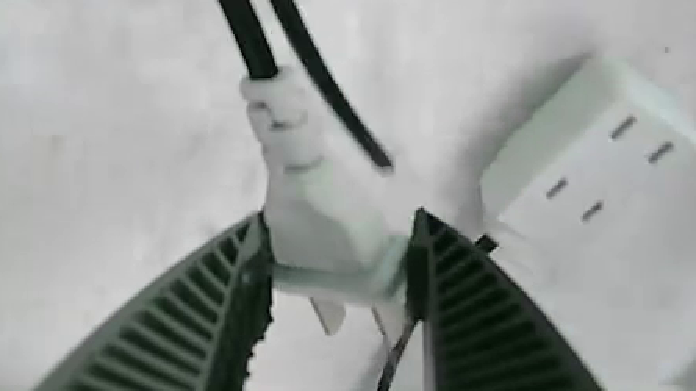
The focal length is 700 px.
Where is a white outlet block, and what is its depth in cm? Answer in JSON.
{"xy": [612, 132], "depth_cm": 16.7}
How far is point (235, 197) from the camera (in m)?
0.202
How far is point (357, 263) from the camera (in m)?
0.118
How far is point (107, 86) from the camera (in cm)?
18.6
